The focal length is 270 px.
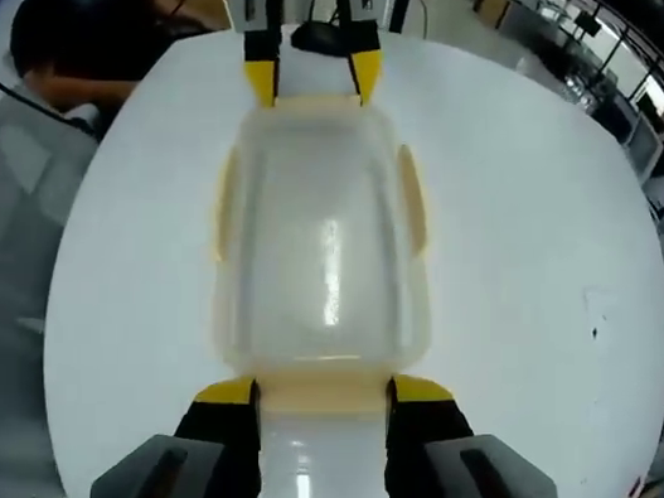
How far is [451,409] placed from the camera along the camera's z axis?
0.234 ft

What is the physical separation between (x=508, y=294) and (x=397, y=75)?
0.947 ft

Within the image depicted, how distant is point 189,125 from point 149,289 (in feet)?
0.561

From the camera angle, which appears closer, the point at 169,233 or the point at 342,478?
the point at 342,478

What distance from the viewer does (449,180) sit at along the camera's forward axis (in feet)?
0.738

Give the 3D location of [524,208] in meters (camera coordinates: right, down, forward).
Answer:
(0.204, -0.043, 0.226)

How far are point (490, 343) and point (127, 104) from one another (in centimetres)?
49.0

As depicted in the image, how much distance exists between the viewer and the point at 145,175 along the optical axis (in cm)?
20.2

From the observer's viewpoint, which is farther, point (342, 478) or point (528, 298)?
point (528, 298)

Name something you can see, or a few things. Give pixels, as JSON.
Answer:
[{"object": "seated person", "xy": [81, 29]}]

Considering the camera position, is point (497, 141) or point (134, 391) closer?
point (134, 391)

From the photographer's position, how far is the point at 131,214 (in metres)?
0.187

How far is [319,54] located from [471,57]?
12.15 inches

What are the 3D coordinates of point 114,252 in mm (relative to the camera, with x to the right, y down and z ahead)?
(-186, 3, 173)

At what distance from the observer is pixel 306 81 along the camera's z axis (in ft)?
0.862

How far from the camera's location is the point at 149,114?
23.4 cm

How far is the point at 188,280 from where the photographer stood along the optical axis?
17.3 cm

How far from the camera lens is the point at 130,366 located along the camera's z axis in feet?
0.470
